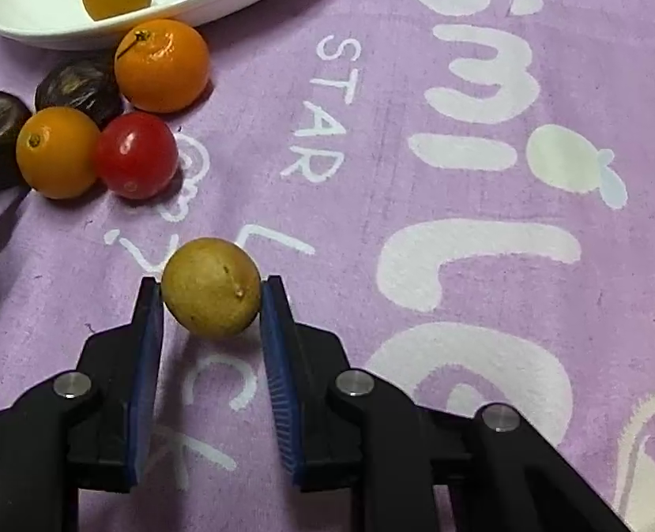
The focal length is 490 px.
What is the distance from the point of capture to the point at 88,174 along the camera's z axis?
0.16 m

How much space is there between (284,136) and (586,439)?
149mm

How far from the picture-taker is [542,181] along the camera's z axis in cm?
15.9

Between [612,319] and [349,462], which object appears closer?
[349,462]

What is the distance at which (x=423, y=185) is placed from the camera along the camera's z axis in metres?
0.16

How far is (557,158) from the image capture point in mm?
163

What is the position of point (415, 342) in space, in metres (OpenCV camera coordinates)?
(0.026, 0.023, 0.140)

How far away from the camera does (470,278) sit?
0.484 ft

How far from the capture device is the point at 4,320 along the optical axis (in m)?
0.15

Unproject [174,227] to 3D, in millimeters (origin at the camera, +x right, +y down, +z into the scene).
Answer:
(-53, -13, 164)

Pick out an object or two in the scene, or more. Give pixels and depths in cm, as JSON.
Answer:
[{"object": "small yellow-brown longan", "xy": [212, 296], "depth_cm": 10.9}]

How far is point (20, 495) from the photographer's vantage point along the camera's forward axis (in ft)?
0.17

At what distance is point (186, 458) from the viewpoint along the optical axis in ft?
0.41

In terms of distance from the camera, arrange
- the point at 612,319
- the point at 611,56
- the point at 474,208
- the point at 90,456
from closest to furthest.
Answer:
the point at 90,456
the point at 612,319
the point at 474,208
the point at 611,56

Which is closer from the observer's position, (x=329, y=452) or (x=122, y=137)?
(x=329, y=452)

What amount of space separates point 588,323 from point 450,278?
1.89 inches

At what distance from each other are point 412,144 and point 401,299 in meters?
0.06

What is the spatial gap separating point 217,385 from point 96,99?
0.422 feet
